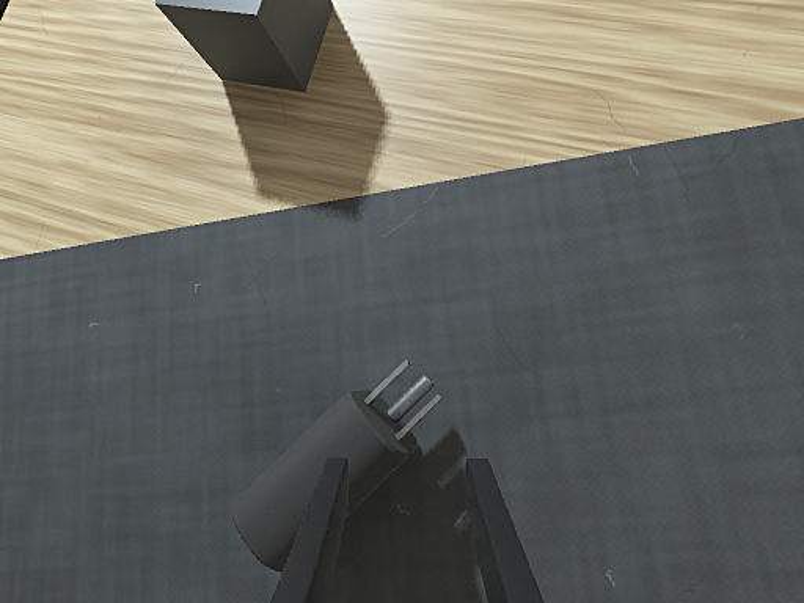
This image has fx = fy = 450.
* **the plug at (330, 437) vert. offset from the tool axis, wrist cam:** Up: 0.004 m
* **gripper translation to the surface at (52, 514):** Left: 0.129 m; down: 0.045 m; forward: 0.058 m
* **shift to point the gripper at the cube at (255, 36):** Left: 0.051 m; up: 0.122 m
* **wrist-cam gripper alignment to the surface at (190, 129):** Left: 0.088 m; up: 0.100 m
